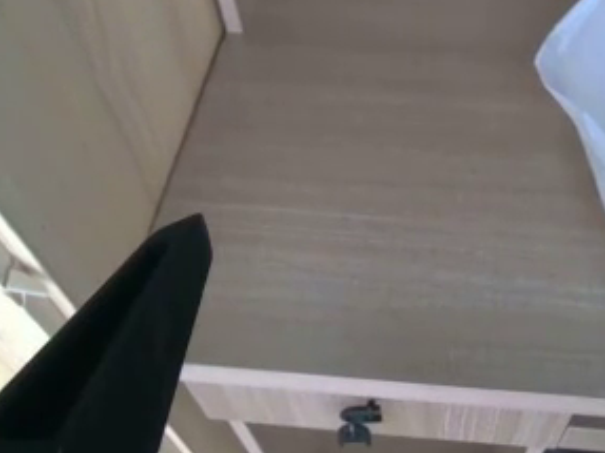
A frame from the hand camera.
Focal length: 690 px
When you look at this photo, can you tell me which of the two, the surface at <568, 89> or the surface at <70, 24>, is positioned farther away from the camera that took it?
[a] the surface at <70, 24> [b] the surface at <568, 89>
[b] the surface at <568, 89>
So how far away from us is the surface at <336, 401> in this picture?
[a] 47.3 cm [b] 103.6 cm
[a] 47.3 cm
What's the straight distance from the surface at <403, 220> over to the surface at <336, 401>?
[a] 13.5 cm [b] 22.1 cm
[a] 13.5 cm
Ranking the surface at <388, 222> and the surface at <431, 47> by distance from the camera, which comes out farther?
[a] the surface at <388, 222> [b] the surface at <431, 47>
[b] the surface at <431, 47>
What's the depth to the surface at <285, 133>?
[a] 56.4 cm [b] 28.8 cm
[a] 56.4 cm
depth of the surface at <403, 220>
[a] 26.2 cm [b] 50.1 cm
[b] 50.1 cm
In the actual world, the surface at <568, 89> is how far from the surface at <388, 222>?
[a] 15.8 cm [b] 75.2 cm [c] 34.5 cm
[a] 15.8 cm
